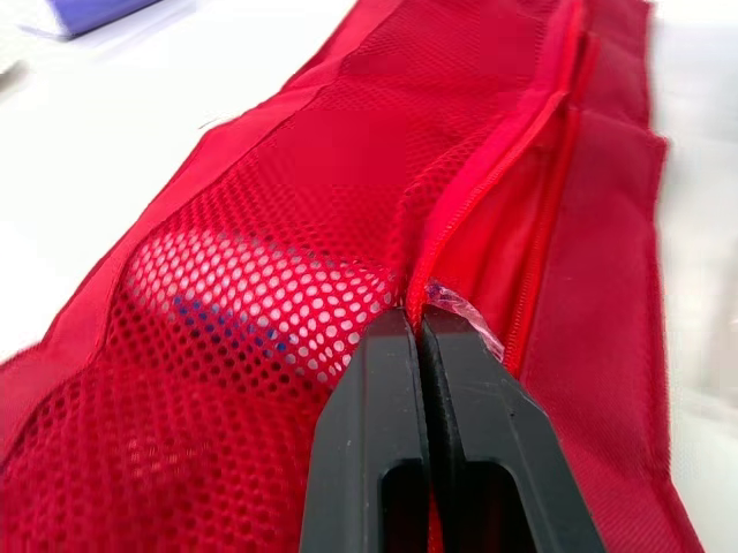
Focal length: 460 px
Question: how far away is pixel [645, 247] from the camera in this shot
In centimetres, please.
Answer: around 14.2 centimetres

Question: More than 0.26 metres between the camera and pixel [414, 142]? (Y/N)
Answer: N

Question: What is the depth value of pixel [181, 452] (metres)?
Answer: around 0.094 metres

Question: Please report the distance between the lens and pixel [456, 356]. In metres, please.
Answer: around 0.070 metres

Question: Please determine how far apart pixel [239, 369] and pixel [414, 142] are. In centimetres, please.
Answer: around 9.4 centimetres

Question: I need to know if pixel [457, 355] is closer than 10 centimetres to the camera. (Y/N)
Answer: Y

